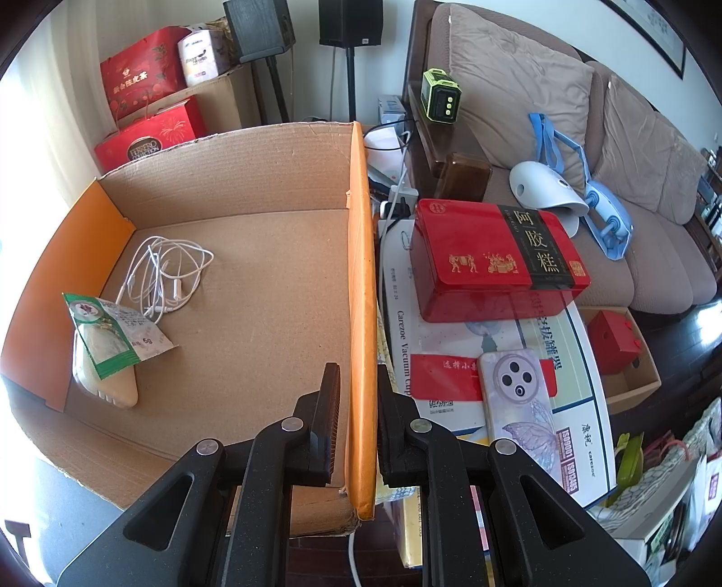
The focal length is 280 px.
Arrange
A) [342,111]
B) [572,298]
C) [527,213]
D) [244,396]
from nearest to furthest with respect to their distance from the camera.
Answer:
[244,396], [572,298], [527,213], [342,111]

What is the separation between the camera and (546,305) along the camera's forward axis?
0.26 m

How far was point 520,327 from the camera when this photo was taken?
0.28 meters

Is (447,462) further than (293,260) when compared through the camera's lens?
No

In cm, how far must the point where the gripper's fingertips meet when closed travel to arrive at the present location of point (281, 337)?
7.8

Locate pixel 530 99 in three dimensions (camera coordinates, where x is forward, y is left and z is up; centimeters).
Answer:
(51.3, -50.1, 57.0)

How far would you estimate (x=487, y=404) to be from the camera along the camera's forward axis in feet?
0.74

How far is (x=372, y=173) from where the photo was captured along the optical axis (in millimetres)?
567

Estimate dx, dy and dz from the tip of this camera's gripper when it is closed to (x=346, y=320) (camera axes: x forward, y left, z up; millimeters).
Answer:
(64, 7, 22)

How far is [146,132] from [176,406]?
679mm

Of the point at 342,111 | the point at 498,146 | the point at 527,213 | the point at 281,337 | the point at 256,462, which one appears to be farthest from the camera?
the point at 342,111

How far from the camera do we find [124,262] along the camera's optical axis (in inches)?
9.15

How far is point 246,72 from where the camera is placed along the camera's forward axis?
567 millimetres

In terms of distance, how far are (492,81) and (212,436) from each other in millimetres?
904

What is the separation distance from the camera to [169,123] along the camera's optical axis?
17.59 inches

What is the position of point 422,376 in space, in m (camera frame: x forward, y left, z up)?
(0.253, -0.065, -0.073)

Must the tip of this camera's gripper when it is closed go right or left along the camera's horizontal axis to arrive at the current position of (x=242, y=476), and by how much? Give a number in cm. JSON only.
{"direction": "left", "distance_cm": 3.3}

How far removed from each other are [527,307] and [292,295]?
0.24m

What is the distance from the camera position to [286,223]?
9.77 inches

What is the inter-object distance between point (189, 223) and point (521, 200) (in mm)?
652

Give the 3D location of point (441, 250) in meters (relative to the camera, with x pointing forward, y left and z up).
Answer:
(0.245, -0.080, 0.045)

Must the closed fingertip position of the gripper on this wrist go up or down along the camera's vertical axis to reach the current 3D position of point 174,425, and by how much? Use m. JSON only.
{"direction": "down", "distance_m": 0.051}

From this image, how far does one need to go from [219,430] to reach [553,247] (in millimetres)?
357

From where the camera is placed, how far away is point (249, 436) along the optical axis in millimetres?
150

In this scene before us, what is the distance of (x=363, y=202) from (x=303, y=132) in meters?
0.12

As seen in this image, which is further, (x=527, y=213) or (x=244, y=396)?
(x=527, y=213)

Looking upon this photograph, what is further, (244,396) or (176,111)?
(176,111)
